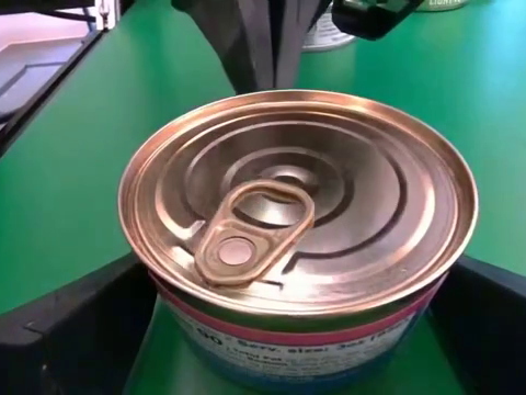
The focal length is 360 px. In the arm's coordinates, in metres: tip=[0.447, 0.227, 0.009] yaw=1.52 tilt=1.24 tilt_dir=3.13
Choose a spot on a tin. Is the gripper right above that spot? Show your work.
Tin: at (297, 221)
Going straight down, the gripper lands at: (293, 259)
Error right in the image ≈ 0.001 m
Error up in the image ≈ -0.013 m, ignoring height (the point only appears above the landing spot because of the viewpoint)
Image right, in the arm's axes = (cos(yaw), sin(yaw)) = (cos(1.52), sin(1.52)) = (0.051, 0.999)
Image up, in the arm's axes = (-sin(yaw), cos(yaw)) = (-0.999, 0.051)
Move = error right * image right + error up * image up = 0.001 * (0.051, 0.999) + (-0.013) * (-0.999, 0.051) = (0.013, 0.000) m
Goal = tip + move = (0.447, 0.227) + (0.013, 0.000) = (0.460, 0.227) m
Distance to move = sqrt(0.013^2 + 0.000^2) = 0.013 m
Lined up (within 0.02 m)? 0.013 < 0.02, so yes
